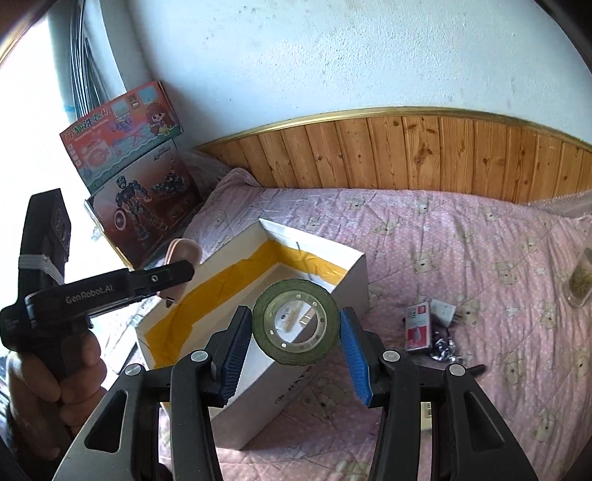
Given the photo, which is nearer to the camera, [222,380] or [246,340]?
[222,380]

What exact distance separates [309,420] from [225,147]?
864 millimetres

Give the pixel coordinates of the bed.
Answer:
(463, 231)

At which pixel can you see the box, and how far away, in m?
[355,260], 0.276 m

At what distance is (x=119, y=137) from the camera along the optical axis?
1.979ft

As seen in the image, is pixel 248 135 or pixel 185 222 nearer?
pixel 248 135

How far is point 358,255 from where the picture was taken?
28.1 cm

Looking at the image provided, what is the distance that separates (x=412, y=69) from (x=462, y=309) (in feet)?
1.645

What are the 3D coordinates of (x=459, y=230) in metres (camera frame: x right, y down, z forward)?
(0.345, -0.025, 0.403)

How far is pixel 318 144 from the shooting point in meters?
0.627

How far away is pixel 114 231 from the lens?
0.605 m

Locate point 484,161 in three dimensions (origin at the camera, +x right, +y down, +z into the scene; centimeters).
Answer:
(45.9, -20.0, 40.1)

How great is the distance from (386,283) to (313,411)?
241 millimetres

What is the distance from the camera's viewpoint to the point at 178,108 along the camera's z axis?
773 millimetres

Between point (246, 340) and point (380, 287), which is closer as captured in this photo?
point (246, 340)

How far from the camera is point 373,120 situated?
1.647 feet

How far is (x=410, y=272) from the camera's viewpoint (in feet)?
1.232

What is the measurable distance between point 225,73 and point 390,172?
598mm

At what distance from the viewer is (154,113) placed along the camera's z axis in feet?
2.324
